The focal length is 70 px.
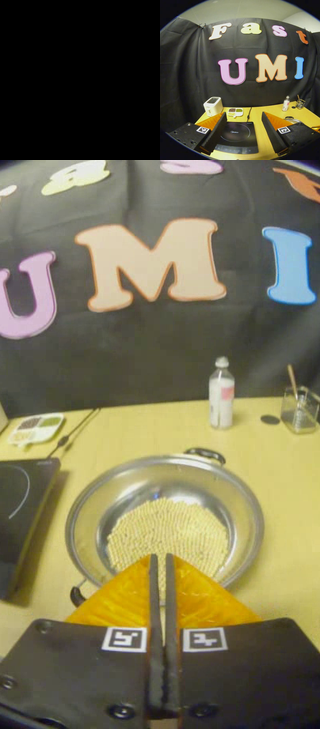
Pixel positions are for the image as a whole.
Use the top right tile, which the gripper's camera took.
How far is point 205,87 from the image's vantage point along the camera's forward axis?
0.782 metres

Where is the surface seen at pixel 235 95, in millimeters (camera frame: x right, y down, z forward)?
(-46, 186, 750)

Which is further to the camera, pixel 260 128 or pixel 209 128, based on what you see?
pixel 260 128

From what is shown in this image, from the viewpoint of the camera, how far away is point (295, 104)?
2.059 ft

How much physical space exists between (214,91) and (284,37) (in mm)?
1100

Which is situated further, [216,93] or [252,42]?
[216,93]

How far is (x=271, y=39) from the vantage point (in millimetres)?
591

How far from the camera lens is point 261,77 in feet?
2.183

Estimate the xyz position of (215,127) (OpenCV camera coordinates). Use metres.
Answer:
(-0.037, 0.078, 0.078)

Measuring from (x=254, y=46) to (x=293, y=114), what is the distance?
2.822 ft

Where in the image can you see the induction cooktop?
(237, 136)

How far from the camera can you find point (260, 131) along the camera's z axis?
1.190 ft

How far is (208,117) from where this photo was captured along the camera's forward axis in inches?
21.21

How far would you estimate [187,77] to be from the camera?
65.4 centimetres

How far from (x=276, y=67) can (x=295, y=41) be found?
50.8 cm

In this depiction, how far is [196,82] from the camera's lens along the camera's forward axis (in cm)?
76.7

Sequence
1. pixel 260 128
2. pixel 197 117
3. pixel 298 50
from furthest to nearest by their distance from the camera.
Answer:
pixel 197 117 > pixel 298 50 > pixel 260 128

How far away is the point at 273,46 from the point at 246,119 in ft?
2.784
